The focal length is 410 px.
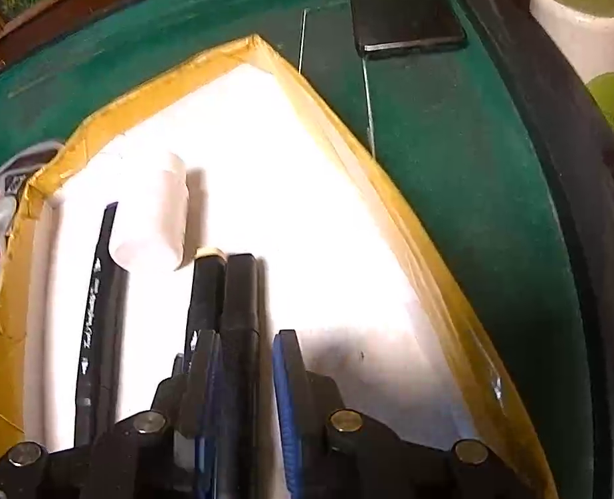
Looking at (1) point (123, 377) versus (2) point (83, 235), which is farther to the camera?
(2) point (83, 235)

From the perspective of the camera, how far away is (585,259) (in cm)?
14.0

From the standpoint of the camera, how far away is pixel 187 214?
0.650 ft

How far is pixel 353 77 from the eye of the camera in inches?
9.50

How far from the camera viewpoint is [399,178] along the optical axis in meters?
0.191

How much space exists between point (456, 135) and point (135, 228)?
0.164 meters

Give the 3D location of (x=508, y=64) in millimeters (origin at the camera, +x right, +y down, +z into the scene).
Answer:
(125, -108, 206)

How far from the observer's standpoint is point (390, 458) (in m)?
0.071

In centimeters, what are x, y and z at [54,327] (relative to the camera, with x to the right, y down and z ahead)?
(-13.7, 4.5, 19.1)

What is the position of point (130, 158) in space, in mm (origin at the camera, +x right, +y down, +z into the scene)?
(-104, -54, 222)

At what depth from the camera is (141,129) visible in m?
0.225

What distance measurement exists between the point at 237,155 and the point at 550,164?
0.158 m

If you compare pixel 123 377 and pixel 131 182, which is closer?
pixel 123 377

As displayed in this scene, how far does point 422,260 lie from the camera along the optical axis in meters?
0.114

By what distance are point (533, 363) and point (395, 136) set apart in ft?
0.428

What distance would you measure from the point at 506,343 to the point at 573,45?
2.914 ft

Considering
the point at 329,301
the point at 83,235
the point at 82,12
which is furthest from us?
the point at 82,12

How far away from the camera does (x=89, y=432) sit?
5.60 inches

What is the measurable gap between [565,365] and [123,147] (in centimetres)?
25.5

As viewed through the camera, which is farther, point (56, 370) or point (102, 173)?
point (102, 173)

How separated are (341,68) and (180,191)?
138 mm

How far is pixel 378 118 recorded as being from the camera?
21.6 centimetres

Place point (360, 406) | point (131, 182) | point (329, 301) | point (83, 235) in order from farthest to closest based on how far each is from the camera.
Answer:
point (83, 235)
point (131, 182)
point (329, 301)
point (360, 406)
